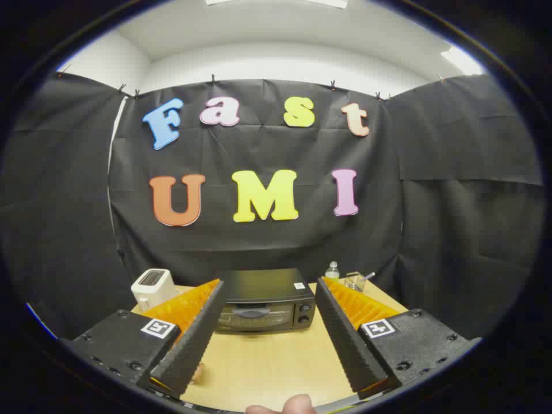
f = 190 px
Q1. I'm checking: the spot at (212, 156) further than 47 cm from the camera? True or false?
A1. true

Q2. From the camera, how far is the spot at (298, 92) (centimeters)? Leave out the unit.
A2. 95.4

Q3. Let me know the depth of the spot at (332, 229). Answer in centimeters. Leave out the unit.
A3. 100.8

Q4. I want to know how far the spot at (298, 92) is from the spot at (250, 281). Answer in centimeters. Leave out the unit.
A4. 121.7

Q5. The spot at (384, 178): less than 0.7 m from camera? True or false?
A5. false

